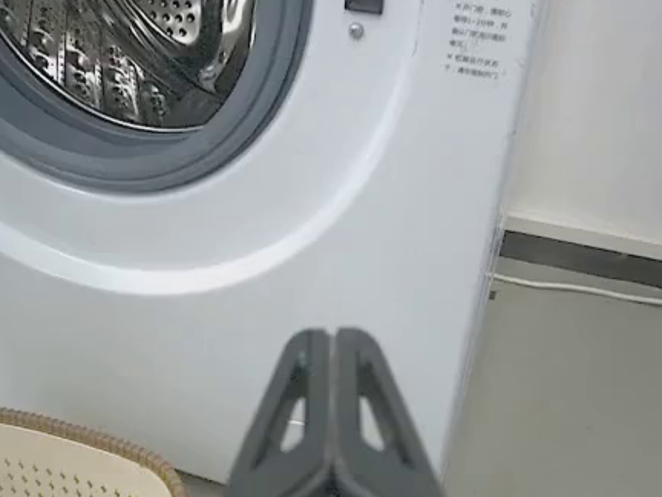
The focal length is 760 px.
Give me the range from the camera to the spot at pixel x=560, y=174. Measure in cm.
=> It's 100.1 cm away.
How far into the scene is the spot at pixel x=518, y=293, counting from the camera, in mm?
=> Roughly 1029 mm.
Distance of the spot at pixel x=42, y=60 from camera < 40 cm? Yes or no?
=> no
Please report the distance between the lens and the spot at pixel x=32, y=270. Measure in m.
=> I'd say 0.614 m.
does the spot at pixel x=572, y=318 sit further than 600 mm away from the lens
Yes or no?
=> yes
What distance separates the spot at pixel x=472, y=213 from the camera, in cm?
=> It's about 46.3 cm away.
